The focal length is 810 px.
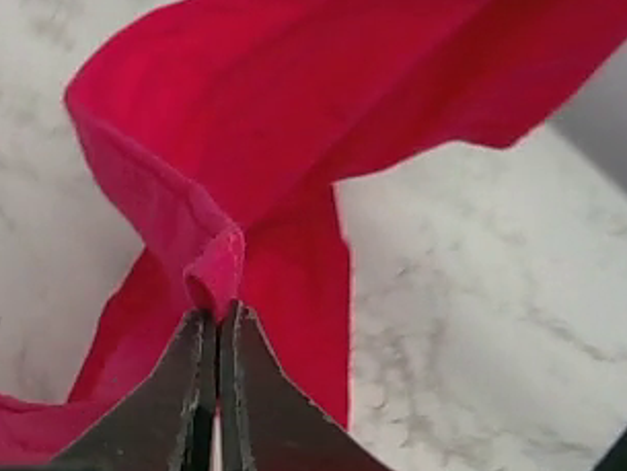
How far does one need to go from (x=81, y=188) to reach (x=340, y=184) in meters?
0.23

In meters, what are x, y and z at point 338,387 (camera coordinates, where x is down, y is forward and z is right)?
(0.116, 0.624, 0.018)

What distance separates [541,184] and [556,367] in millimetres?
197

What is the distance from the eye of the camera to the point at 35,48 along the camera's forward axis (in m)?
0.71

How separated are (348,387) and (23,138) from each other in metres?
0.34

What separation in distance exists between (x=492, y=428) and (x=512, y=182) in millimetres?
260

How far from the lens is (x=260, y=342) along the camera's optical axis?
120 mm

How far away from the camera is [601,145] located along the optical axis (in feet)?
2.99

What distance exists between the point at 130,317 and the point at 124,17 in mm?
329

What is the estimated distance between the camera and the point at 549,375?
27.55 inches

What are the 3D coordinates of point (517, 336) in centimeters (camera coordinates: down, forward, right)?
(8.6, 71.0, 17.2)

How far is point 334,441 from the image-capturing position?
3.36 inches

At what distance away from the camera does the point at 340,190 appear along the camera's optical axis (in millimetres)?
736

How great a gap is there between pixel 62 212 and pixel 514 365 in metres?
0.39

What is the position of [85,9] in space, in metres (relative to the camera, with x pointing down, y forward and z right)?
(-0.219, 0.758, -0.221)

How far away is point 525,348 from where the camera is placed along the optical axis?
706 millimetres

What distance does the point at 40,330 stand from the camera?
1.895 feet

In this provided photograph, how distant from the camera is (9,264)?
0.60 metres
